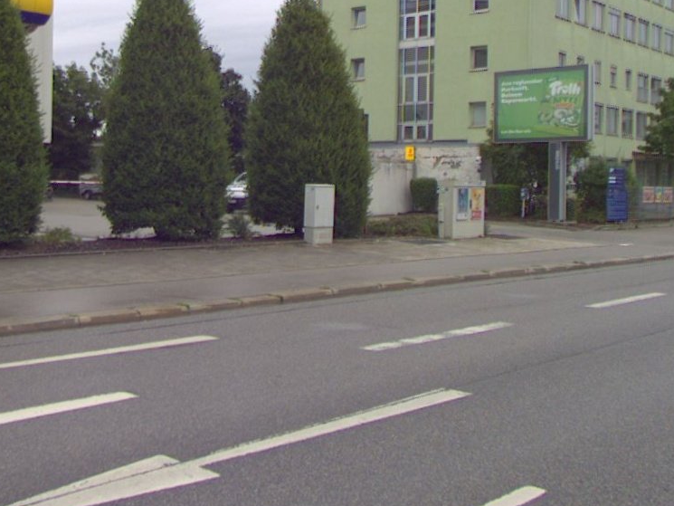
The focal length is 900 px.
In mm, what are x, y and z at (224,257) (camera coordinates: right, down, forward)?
(-2121, 93, 17034)

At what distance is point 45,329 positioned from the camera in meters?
9.42

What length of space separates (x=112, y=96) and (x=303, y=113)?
17.1 feet

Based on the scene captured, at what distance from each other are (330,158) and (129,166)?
5698mm

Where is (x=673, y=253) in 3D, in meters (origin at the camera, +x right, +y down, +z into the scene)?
(8.78, -0.07, 26.69)

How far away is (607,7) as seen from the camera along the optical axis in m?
63.6

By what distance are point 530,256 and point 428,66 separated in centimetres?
4054

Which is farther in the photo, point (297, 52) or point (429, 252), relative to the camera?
point (297, 52)

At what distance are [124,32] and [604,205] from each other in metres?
25.3

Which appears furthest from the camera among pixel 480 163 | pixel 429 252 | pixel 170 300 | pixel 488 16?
pixel 488 16

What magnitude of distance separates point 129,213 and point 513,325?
9817 millimetres

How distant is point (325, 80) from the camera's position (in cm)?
2271

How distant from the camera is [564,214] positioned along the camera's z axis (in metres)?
37.0

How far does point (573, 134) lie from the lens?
36703 mm

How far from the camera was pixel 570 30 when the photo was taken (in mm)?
58463

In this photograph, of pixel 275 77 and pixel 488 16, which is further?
pixel 488 16

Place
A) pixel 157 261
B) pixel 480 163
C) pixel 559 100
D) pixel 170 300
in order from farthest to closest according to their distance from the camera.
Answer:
pixel 480 163, pixel 559 100, pixel 157 261, pixel 170 300

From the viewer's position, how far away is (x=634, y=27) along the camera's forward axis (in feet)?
223

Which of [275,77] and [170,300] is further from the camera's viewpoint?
[275,77]

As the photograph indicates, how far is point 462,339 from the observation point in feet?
32.9

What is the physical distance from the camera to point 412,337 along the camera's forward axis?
1003 centimetres

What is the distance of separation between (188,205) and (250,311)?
7.70 m

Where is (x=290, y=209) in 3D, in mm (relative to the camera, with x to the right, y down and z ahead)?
(-1164, -1035, 22526)
